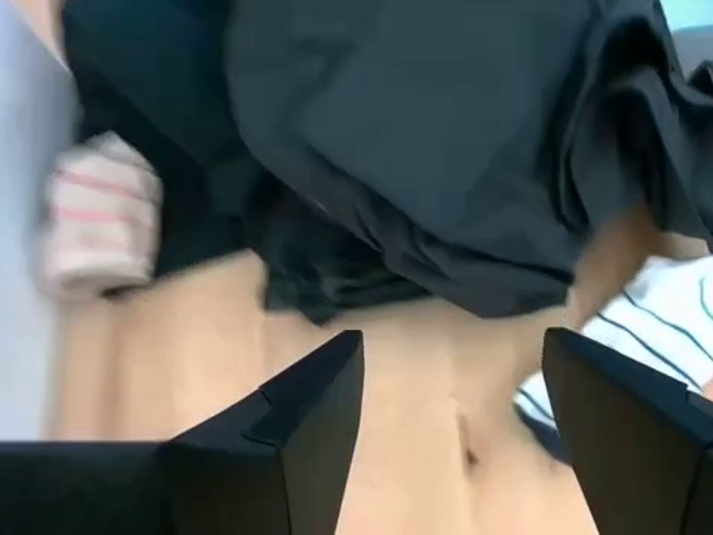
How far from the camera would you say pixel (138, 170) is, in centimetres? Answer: I'd say 33.4 centimetres.
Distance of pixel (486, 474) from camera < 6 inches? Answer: No
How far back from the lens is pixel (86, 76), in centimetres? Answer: Depth: 29.6 centimetres.
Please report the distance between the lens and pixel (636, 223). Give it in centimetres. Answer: Close to 33.0 centimetres.
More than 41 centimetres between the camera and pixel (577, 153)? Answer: No
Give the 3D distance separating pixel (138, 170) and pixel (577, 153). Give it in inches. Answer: Around 10.8 inches, point to point.
